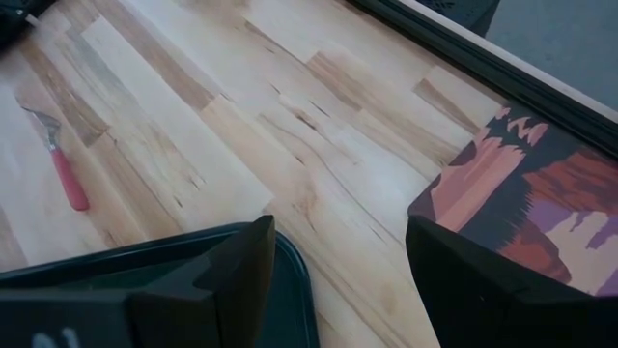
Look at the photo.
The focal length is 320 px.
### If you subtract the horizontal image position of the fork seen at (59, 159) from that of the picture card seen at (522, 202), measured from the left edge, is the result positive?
yes

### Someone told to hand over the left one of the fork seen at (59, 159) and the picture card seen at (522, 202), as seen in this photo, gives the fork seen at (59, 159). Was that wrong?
no

